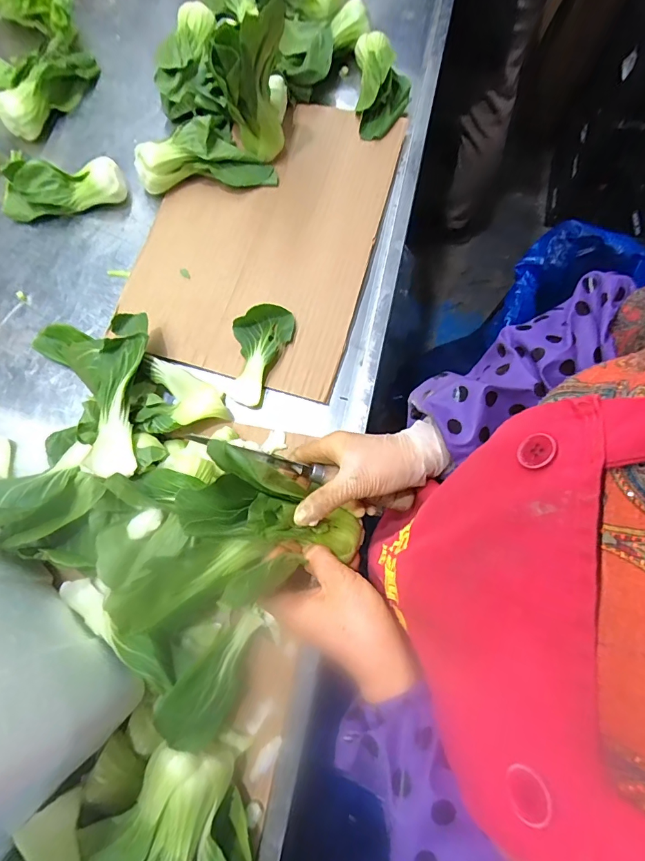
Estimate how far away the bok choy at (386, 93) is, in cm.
57.2
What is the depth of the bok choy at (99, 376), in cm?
46.0
